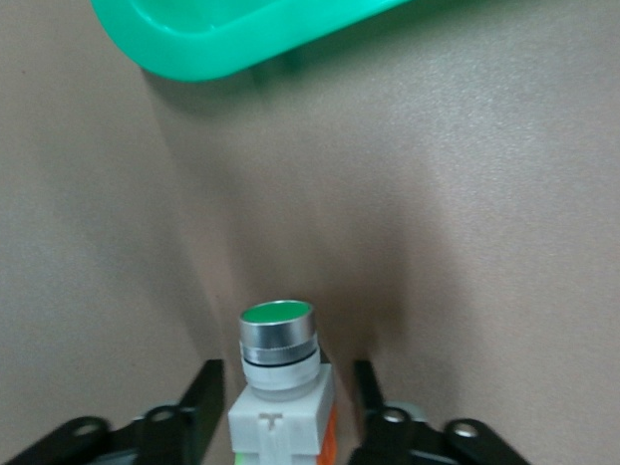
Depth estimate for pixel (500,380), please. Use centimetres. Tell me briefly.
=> The camera depth at pixel (500,380) is 14.1 cm.
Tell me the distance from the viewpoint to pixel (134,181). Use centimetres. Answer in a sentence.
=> Relative to the camera, pixel (134,181) sits at a depth of 15.7 cm.
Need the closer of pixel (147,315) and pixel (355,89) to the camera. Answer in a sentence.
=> Of pixel (355,89) and pixel (147,315), the one nearer the lens is pixel (355,89).
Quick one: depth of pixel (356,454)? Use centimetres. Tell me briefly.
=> Pixel (356,454) sits 9.0 cm from the camera.
